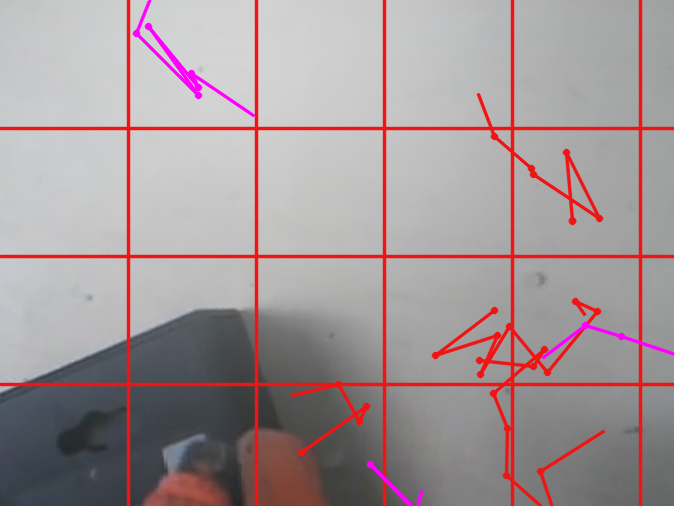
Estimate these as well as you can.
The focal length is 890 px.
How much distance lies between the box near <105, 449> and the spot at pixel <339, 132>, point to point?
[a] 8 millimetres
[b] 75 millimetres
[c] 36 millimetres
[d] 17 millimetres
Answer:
[b]
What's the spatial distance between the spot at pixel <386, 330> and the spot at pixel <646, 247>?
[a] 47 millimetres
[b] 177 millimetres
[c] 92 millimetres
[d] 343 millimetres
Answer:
[a]
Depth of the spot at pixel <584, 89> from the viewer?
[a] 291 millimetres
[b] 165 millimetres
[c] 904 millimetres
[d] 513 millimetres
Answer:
[b]
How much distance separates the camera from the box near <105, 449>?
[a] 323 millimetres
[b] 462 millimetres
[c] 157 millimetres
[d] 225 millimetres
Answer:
[c]
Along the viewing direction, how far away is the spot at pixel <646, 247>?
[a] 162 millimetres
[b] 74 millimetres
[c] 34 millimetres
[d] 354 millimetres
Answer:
[a]
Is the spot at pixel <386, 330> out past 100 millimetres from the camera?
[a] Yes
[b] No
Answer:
[a]
